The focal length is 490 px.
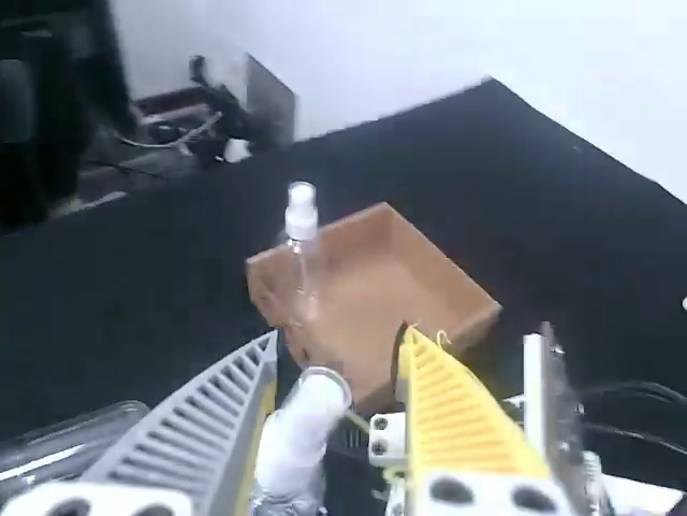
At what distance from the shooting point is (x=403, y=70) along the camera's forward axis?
3.176ft

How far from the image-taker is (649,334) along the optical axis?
0.464 meters

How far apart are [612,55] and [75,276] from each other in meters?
0.692

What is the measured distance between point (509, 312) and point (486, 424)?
407 mm

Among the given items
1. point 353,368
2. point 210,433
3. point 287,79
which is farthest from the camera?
point 287,79

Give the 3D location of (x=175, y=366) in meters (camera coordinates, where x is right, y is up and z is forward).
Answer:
(-0.127, -0.094, 0.399)

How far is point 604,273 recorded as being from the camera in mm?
513

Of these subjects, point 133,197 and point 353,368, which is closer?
point 353,368

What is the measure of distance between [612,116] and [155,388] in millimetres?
663

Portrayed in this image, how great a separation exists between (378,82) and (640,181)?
580 mm

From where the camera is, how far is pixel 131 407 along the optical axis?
332 mm

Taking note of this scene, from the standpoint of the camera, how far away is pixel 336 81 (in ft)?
3.835

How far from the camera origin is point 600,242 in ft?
1.786

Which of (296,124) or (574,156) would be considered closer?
(574,156)

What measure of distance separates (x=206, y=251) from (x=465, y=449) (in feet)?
1.424

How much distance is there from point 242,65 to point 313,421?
156.2 centimetres

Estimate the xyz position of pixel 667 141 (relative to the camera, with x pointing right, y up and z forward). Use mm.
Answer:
(429, 140, 622)

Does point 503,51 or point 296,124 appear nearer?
point 503,51

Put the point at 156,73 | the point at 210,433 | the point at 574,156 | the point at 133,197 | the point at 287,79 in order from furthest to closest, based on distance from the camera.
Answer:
the point at 156,73 > the point at 287,79 > the point at 574,156 > the point at 133,197 > the point at 210,433

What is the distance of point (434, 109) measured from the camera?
0.703 m

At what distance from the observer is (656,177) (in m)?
0.650

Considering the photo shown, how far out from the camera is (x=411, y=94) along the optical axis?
3.210ft

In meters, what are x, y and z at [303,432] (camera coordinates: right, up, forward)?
(-0.009, -0.057, 0.154)
